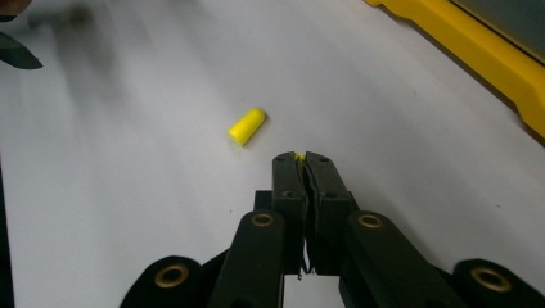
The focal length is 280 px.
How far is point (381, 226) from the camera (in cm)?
6.6
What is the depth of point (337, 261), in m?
0.075
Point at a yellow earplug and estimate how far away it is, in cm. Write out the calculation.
Pixel: (247, 125)
Endpoints: (232, 140), (262, 111)
Size in pixels = sqrt((262 - 232)^2 + (140 - 111)^2) = 42 px
Real size ≈ 2.6 cm
Depth = focal length * real size / size in pixels = 280 * 2.6 / 42 = 17.3 cm
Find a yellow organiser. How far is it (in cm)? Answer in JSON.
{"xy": [509, 69], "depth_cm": 13.3}
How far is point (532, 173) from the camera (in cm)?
13.3
